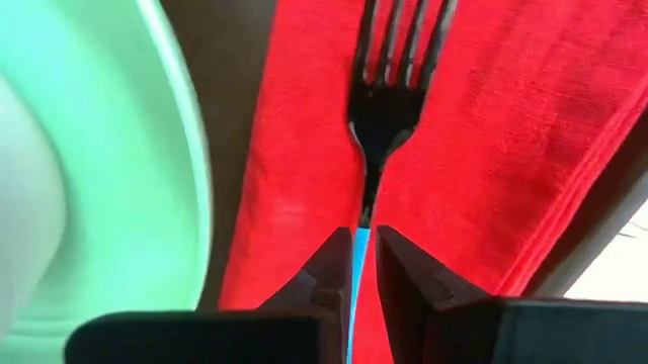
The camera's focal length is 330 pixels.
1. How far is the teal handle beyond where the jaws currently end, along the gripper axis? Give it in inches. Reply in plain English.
Approx. 0.6 inches.
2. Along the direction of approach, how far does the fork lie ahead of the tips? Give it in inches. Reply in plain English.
Around 0.7 inches to go.
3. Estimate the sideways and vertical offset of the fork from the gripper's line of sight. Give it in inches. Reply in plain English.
0.3 inches right and 1.7 inches up, roughly.
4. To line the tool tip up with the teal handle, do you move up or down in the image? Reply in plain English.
I'd say down.
